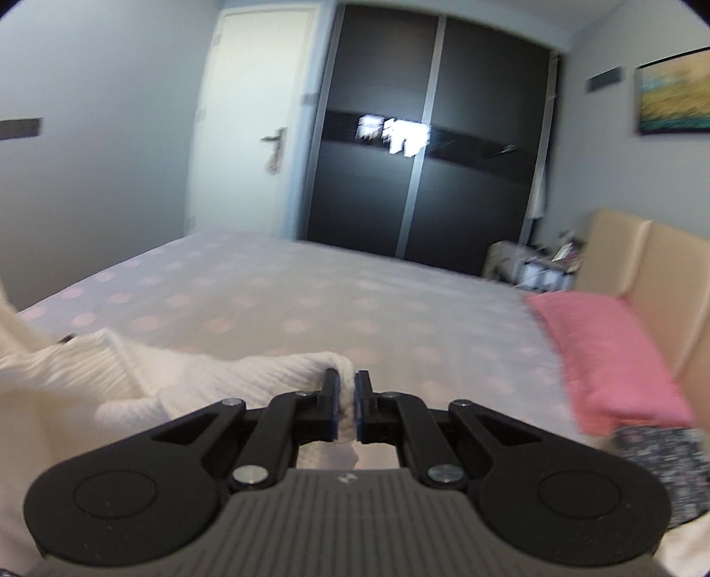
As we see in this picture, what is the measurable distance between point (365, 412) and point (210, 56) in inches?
119.17

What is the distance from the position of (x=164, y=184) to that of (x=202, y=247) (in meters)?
1.248

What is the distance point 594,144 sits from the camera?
1503mm

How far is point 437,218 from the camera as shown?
236.1 centimetres

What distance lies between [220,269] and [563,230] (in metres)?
2.075

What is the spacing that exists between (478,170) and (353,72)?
3.863 ft

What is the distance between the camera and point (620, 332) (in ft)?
2.583

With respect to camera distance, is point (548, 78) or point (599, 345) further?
point (548, 78)

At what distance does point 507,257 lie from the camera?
188.3 centimetres

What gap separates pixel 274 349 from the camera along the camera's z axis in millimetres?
720

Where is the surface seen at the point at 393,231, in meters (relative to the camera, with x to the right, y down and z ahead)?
(0.308, -0.513, 2.439)

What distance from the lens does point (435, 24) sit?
1799 mm

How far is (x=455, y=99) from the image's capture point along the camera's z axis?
201.8 centimetres

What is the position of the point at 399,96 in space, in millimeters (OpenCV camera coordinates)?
(340, -1465, 2066)

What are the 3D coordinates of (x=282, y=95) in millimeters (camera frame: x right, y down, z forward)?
(-520, -1531, 2119)

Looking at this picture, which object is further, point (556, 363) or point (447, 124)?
point (447, 124)

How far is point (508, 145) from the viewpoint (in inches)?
82.17

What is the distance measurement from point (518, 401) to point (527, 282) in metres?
1.174

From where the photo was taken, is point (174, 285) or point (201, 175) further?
point (201, 175)

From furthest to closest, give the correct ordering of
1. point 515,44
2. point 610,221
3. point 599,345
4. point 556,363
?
1. point 515,44
2. point 610,221
3. point 556,363
4. point 599,345

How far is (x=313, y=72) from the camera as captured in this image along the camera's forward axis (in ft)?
6.664

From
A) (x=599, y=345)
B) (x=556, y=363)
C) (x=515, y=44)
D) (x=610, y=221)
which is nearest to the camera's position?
(x=599, y=345)

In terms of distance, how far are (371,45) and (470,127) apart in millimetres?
963
